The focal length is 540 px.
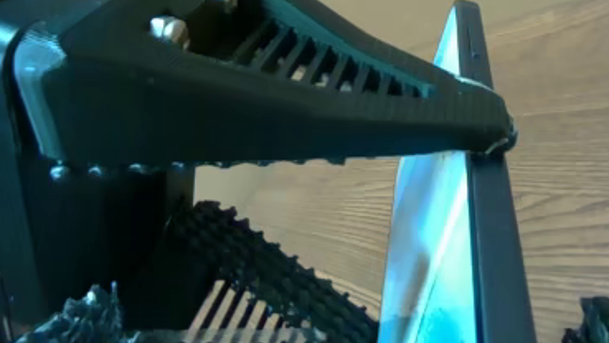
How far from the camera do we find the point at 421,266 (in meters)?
0.11

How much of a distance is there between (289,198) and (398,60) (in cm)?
72.2

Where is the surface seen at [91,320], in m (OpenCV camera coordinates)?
(-0.032, 0.022, 0.086)

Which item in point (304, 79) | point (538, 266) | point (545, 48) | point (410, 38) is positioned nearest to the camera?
point (304, 79)

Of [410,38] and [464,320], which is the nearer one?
[464,320]

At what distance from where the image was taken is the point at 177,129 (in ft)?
0.29

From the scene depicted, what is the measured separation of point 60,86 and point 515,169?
449 millimetres

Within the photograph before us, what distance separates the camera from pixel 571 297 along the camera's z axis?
1.145 feet

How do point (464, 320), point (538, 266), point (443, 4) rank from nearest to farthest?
point (464, 320) < point (538, 266) < point (443, 4)

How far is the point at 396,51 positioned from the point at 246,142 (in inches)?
1.46

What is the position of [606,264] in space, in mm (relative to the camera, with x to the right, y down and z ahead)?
(201, 62, 343)

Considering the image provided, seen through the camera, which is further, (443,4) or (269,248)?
(443,4)

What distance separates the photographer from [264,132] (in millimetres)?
90

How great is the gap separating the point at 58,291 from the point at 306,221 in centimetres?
61.6

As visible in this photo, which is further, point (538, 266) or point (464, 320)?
point (538, 266)

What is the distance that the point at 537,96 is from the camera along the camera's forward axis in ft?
1.66

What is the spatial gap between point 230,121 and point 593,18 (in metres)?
0.55

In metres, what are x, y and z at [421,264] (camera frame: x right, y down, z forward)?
(0.024, 0.019, 0.110)

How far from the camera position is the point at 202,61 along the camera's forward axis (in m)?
0.09

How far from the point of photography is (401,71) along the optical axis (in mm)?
101

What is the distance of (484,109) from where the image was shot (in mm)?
96

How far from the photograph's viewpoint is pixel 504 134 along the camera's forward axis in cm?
9.4

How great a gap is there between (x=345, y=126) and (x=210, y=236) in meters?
0.08
